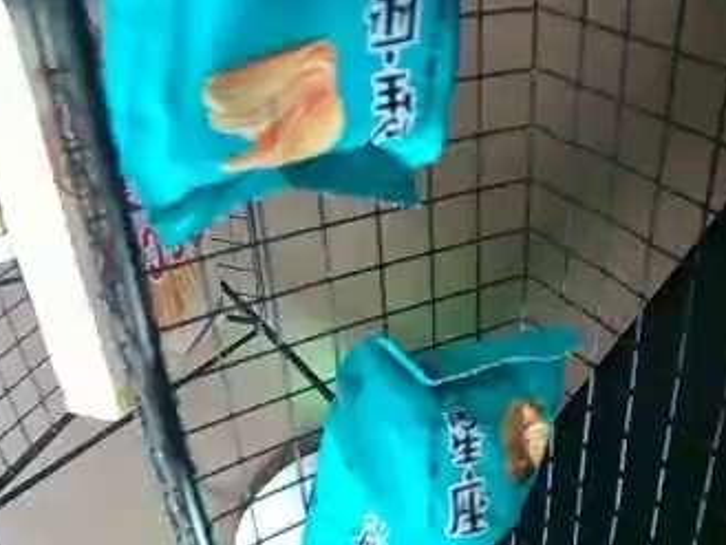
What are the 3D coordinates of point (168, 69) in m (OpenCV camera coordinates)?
(-0.024, -0.026, 0.118)

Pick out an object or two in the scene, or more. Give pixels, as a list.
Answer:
- chips (393,506)

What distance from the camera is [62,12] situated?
13.3 centimetres

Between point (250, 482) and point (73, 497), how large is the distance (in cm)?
12.5

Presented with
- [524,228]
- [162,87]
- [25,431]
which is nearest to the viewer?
[162,87]

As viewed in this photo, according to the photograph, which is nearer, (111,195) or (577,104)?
(111,195)

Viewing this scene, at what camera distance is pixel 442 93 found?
142mm

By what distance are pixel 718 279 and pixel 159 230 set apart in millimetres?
777

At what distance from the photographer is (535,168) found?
684 millimetres

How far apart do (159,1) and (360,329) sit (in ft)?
1.794

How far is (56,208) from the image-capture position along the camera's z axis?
30.2 centimetres

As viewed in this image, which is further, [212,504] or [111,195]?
[212,504]

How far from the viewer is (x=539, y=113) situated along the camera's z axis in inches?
26.04

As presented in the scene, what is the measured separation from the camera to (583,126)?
0.689 m

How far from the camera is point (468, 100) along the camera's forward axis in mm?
623

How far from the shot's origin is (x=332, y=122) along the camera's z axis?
128 millimetres

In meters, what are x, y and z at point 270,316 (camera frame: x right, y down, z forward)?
(-0.062, 0.032, 0.612)

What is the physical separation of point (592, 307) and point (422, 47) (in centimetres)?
68.9
